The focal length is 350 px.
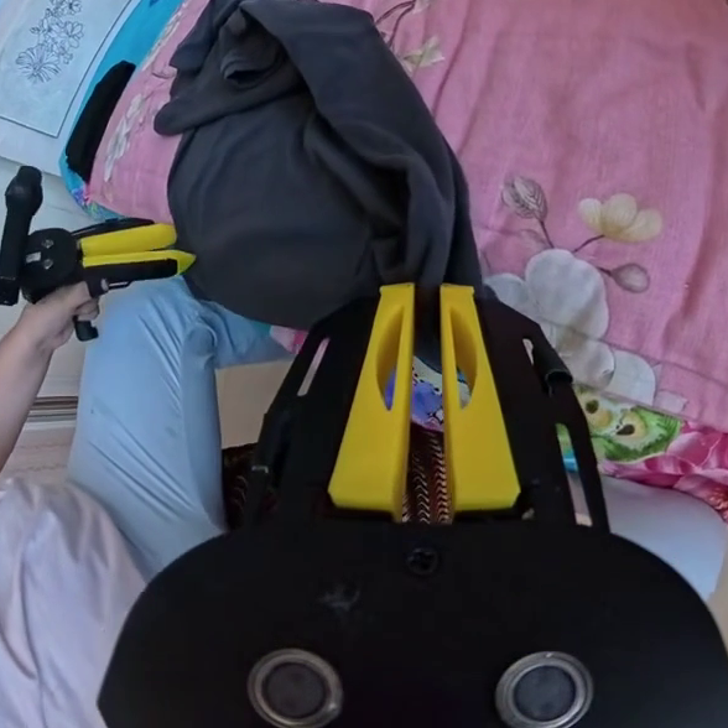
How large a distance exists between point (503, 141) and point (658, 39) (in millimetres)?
130

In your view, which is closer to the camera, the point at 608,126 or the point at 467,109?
the point at 608,126

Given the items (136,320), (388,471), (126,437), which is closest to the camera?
(388,471)

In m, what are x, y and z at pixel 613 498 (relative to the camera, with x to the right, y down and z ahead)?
(0.163, 0.102, 0.193)

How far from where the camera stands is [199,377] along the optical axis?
0.440 metres

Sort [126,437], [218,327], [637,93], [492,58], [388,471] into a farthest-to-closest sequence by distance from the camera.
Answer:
1. [218,327]
2. [126,437]
3. [492,58]
4. [637,93]
5. [388,471]

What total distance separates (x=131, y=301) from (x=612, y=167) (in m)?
0.527

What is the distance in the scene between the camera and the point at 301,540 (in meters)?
0.056

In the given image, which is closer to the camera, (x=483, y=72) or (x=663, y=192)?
(x=663, y=192)

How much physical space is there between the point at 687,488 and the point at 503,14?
36.6 cm

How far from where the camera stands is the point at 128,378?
1.213 feet

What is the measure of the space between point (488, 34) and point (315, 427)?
26.3cm

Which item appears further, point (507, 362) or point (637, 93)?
point (637, 93)

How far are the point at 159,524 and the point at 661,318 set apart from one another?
0.429 meters

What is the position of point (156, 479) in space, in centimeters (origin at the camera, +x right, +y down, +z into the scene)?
(-21.7, 12.7, 33.1)

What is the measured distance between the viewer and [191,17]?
38.7cm

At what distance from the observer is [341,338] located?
9.6 cm

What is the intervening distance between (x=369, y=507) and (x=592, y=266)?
154mm

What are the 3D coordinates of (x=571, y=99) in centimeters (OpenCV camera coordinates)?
(11.5, -14.6, 13.3)

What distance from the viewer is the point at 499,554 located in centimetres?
5.0

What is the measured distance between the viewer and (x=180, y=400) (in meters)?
0.395

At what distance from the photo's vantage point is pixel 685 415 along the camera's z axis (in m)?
0.137

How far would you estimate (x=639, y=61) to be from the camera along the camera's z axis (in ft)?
0.339
